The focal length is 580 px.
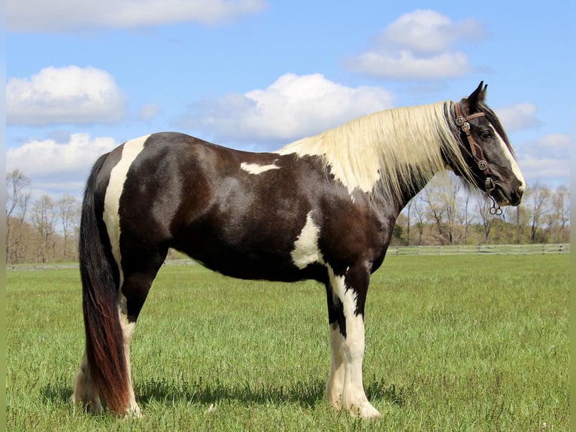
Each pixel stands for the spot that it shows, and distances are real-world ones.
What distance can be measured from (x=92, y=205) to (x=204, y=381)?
242 centimetres

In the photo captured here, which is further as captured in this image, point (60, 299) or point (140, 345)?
point (60, 299)

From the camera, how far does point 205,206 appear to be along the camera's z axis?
17.0 feet

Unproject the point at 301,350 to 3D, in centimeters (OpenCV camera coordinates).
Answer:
(18, 182, 791)

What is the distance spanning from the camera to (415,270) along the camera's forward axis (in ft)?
95.2

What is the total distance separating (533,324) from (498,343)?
207 centimetres

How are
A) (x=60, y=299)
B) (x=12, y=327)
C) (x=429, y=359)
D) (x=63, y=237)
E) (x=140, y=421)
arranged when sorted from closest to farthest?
(x=140, y=421)
(x=429, y=359)
(x=12, y=327)
(x=60, y=299)
(x=63, y=237)

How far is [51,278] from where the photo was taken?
30.7 m

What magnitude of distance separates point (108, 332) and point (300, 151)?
239cm

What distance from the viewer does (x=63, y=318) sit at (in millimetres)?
12406

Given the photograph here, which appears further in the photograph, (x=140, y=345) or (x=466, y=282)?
(x=466, y=282)

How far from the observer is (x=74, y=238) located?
65.2 m

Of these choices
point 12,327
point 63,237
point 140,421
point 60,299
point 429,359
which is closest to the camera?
point 140,421

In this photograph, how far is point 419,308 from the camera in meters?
13.0

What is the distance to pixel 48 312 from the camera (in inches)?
532

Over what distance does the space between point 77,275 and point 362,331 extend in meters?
30.9

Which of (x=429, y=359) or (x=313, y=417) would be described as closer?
(x=313, y=417)

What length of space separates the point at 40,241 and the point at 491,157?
6599 cm

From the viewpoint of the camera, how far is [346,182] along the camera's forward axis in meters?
5.38

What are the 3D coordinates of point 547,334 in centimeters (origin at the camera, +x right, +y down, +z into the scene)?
(406, 185, 914)

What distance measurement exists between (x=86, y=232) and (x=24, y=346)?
14.9 ft

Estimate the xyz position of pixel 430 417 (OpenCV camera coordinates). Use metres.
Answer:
(1.26, 1.77, 5.15)

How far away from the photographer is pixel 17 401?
18.2ft
